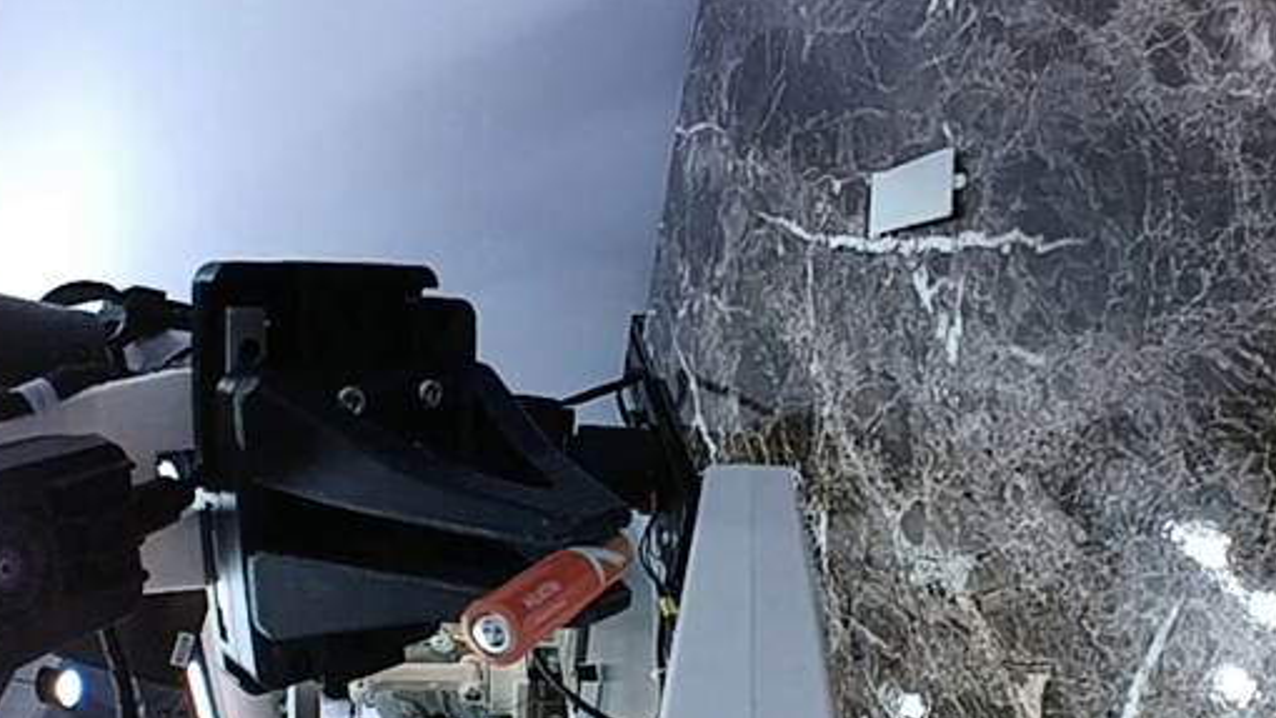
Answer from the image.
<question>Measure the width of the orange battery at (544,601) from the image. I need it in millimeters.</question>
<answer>11 millimeters</answer>
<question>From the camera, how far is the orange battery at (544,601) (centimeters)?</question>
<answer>12.5 centimeters</answer>
